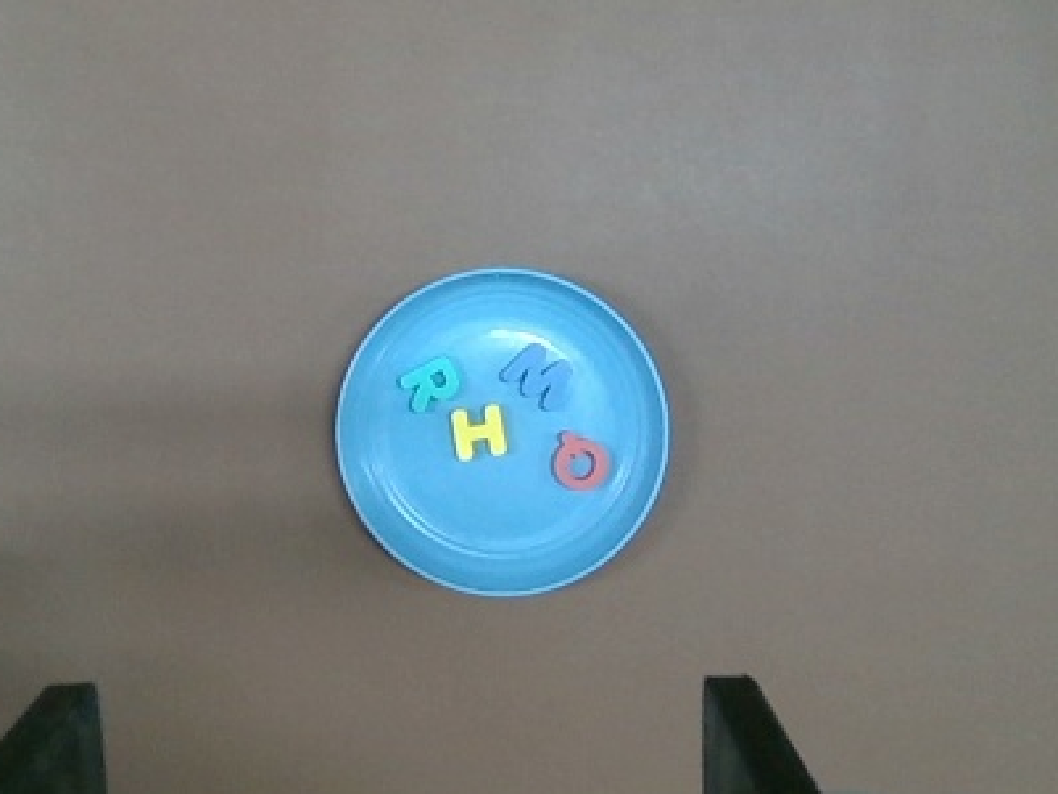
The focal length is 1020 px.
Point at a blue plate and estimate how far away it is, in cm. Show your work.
Pixel: (499, 402)
Endpoints: (336, 432), (668, 432)
Apparent size = 668 - 336 = 332 px
Physical size: about 19.9 cm
Distance = focal length * physical size / apparent size = 1020 * 19.9 / 332 = 61.1 cm
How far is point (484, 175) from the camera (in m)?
0.624
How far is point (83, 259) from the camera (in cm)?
63.8
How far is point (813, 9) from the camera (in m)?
0.609
